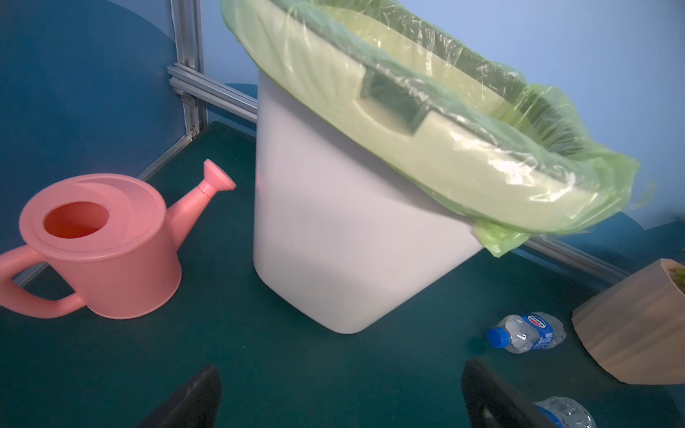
> The pink watering can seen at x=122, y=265: how far in front of the fingers, along the direction the hand points? No need to be exact. Tell me briefly.
Approx. 5 inches.
> do i go right to grab the pink watering can? Return a boolean.
false
